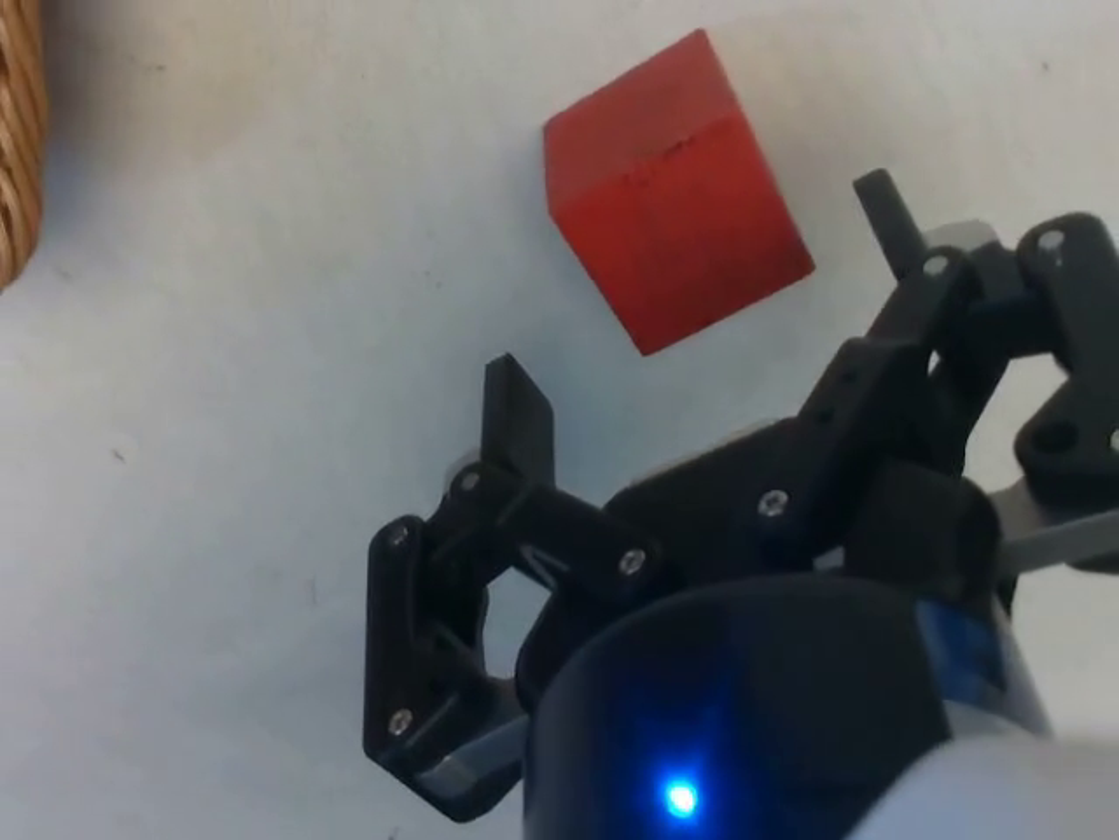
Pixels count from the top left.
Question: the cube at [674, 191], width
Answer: 4.7 cm

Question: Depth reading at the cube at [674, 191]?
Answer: 24.3 cm

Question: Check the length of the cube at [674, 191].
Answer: 6.7 cm

